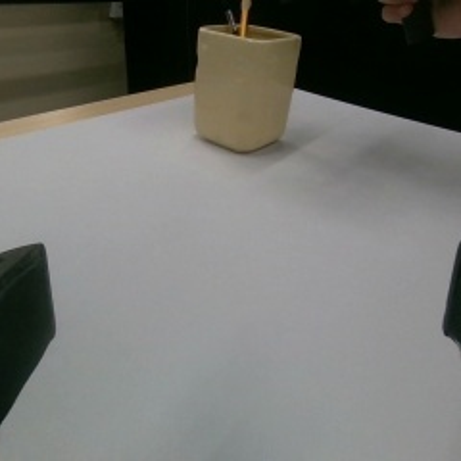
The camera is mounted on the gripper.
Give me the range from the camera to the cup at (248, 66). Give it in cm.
37.6cm
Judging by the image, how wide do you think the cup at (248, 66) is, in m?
0.097m
